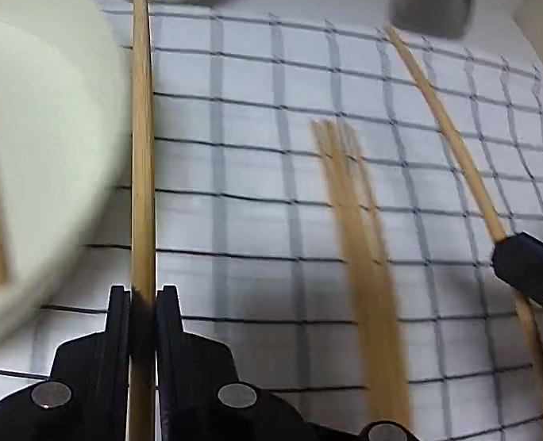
Operator: Camera-to-pixel (444, 436) range, in centimeters?
Robot: The distance between the lens and pixel (444, 436) is 26.2 cm.
Operator: For the checked cloth at (302, 267) and pixel (201, 13), which is farther from the camera?
Robot: Of the two, the checked cloth at (302, 267) and pixel (201, 13), the farther is pixel (201, 13).
Operator: I'd like the distance from the camera to pixel (77, 329). I need it in centimeters.
Robot: The camera is separated from pixel (77, 329) by 23.2 cm.
Operator: the camera and pixel (363, 147) more than 20 cm apart?
Robot: Yes
Operator: how far away is pixel (286, 95) from the camera in this shot
I need it in centimeters.
Robot: The distance between the lens and pixel (286, 95) is 34.9 cm.
Operator: Report the depth value at pixel (189, 109). I need it in centimeters.
Robot: The estimated depth of pixel (189, 109) from the camera is 32.0 cm.
